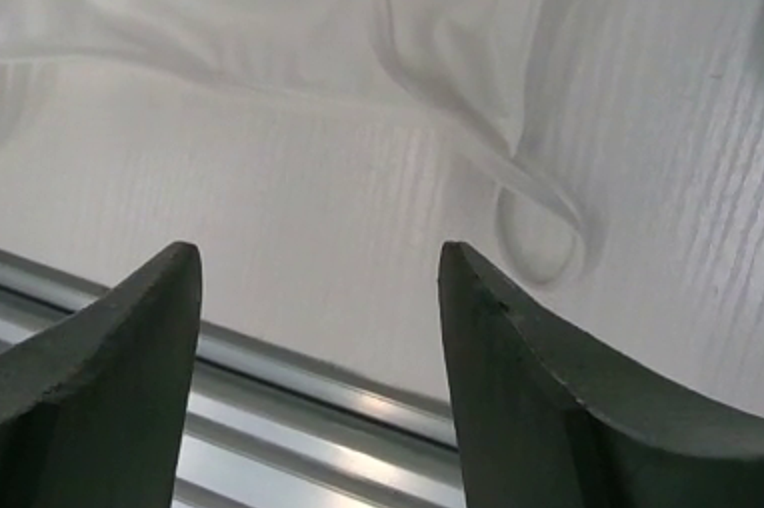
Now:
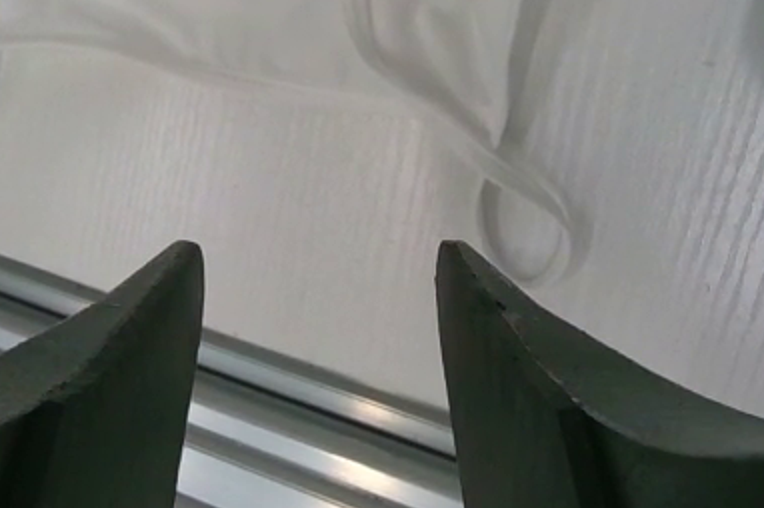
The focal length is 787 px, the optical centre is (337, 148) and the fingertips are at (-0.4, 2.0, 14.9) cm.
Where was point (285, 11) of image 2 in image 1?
[309, 25]
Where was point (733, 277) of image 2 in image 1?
[739, 280]
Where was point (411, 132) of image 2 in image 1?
[431, 141]
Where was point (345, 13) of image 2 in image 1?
[368, 27]
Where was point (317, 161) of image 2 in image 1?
[339, 169]
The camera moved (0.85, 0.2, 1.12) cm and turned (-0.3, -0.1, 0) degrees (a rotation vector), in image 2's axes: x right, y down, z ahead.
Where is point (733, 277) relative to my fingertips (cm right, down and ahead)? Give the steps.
Same point in image 1: (739, 280)
Lens distortion: small
Corrected for the turn = (739, 280) rotated by (0.3, 0.1, 0) degrees = (740, 276)
Parallax in x = 740 - 733 = 7 px, too small to triangulate
Depth by eye ≈ 23.3 cm
Right of the camera = (x - centre x) · depth / focal length = (733 - 337) · 23.3 / 787 = 11.7 cm
Down from the camera = (y - centre y) · depth / focal length = (277 - 148) · 23.3 / 787 = 3.8 cm
From the fingertips = (right, down, depth) - fingertips = (11.7, 3.8, 23.3) - (-0.4, 2.0, 14.9) = (12.1, 1.8, 8.4) cm
Is that point where the fingertips would close? no
